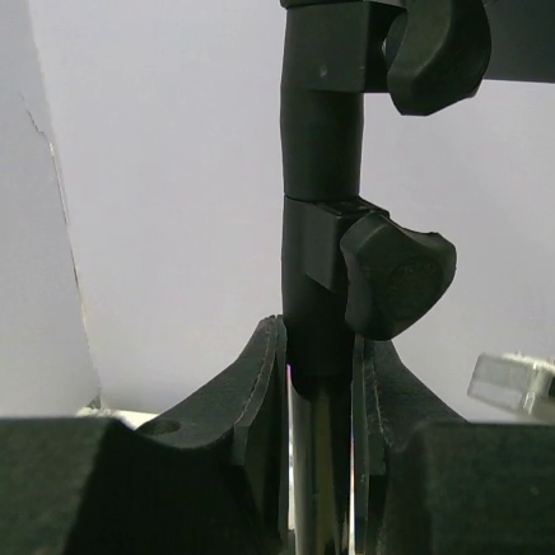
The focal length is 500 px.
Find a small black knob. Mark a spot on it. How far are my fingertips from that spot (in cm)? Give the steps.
Where the fingertips would meet: pixel (326, 333), depth ≈ 14.9 cm
Small black knob: pixel (400, 269), depth ≈ 9.6 cm
Forward = object depth − fingertip depth = 9.6 − 14.9 = -5.3 cm
Right of the fingertips ≈ 1.7 cm
Down from the fingertips ≈ -1.9 cm
Straight-line distance = √(forward² + right² + down²) = √((-5.3)² + 1.7² + (-1.9)²) = 5.9 cm
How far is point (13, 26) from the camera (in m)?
0.56
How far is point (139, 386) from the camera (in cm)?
76.3
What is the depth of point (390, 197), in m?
0.60
